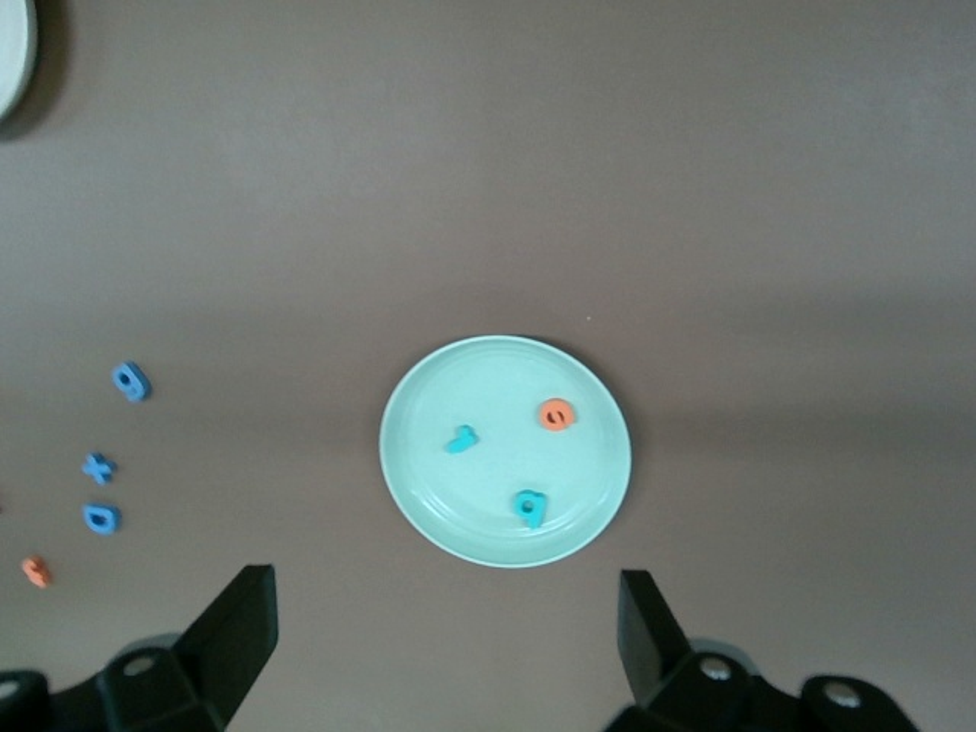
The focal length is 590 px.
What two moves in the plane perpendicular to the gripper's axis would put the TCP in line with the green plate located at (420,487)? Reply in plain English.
It's 4.7 cm to the left and 8.1 cm down.
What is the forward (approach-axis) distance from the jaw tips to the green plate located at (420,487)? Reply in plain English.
Roughly 33.5 cm.
